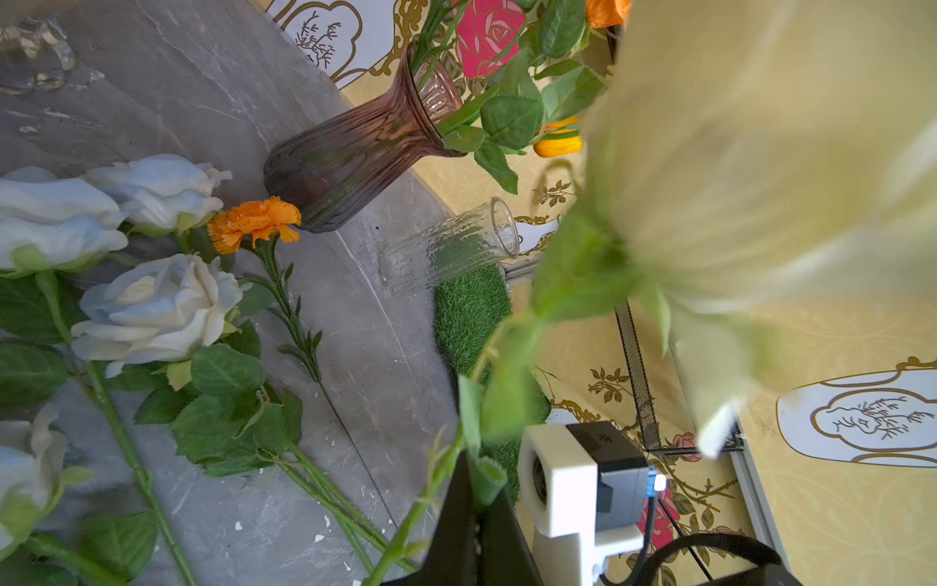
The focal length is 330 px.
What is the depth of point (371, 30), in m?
0.47
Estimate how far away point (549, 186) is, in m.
0.72
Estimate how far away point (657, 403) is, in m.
0.66
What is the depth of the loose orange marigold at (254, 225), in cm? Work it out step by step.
Actual size ≈ 3.3 cm
Opposite edges: (250, 201), (257, 239)
Size in pixels = √((257 − 250)² + (239 − 201)²) = 39 px
Distance from the camera = focal length × actual size ÷ size in pixels = 330 × 3.3 ÷ 39 = 27.9 cm
